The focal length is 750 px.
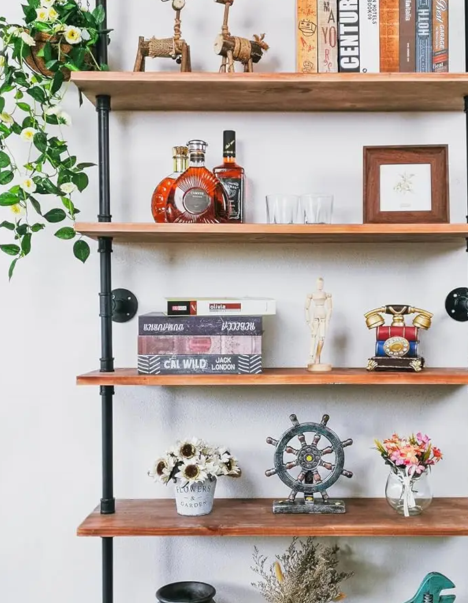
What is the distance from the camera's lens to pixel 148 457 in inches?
77.4

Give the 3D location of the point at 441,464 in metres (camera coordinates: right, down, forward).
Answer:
(0.54, 0.43, 1.91)

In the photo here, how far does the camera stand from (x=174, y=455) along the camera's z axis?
5.83 ft

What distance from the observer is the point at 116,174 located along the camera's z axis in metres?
1.98

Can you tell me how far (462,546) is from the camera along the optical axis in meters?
1.90

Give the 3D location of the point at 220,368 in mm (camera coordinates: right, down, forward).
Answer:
(-30, 155, 1734)

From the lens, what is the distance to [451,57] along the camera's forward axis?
194 centimetres

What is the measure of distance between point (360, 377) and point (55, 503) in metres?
0.89

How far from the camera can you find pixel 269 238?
5.95 ft

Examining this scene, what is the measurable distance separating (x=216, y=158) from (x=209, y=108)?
5.0 inches

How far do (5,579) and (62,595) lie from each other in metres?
0.16

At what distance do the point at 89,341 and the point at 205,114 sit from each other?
2.18ft

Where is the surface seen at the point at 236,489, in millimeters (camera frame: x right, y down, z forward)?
(7, 491, 1945)

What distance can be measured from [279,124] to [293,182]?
156 millimetres

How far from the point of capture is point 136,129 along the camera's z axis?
197 cm

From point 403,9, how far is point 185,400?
109 centimetres

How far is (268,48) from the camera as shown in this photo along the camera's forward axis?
6.28 ft

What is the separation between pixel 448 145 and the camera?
74.9 inches
